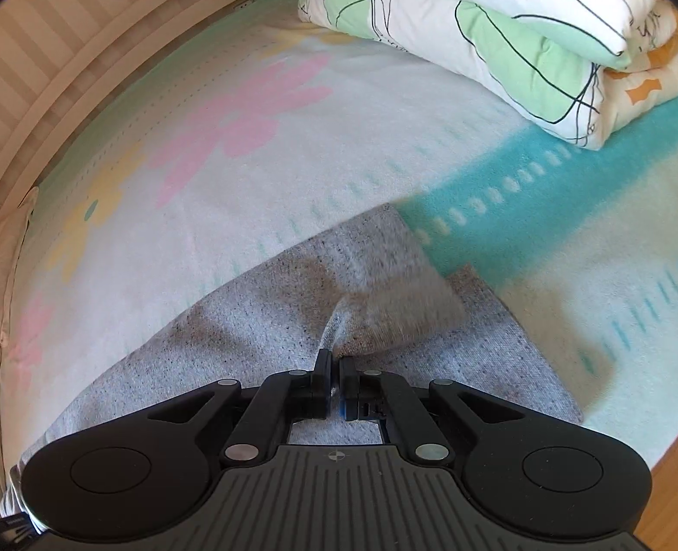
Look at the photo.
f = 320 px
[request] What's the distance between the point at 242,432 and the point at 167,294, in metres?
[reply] 0.241
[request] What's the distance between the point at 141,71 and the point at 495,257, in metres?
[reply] 1.174
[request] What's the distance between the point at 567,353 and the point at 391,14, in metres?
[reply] 0.331
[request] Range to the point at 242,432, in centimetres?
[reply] 6.3
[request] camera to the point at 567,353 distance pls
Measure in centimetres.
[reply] 14.9
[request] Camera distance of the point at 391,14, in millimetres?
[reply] 247
